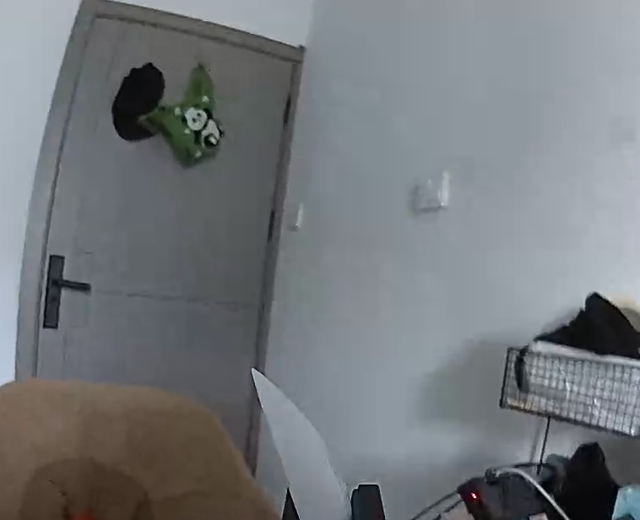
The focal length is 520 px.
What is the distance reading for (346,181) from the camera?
1513 mm

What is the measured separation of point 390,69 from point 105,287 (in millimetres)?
1085

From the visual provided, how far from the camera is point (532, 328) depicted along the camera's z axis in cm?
86.8

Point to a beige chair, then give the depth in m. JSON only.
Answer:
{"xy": [80, 471], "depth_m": 0.630}

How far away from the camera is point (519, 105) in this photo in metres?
0.97

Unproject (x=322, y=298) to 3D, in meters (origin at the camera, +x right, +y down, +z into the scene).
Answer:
(0.009, 0.113, 1.530)

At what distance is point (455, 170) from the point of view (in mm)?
1114

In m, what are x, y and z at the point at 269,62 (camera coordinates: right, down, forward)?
(-0.188, -0.756, 1.876)

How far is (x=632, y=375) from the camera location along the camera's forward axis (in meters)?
0.54

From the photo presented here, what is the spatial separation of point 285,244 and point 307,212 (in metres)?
0.17

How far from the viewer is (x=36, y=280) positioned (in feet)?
4.78

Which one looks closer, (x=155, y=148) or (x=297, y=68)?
(x=155, y=148)

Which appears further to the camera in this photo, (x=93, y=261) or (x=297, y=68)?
(x=297, y=68)

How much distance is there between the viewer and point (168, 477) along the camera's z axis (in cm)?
64.0

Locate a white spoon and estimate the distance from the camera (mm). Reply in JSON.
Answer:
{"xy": [306, 471], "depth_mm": 101}

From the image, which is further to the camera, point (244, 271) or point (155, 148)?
point (244, 271)

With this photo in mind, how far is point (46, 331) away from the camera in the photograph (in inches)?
57.79

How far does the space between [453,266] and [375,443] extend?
1.561 ft

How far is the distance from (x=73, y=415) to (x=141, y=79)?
1.26 metres
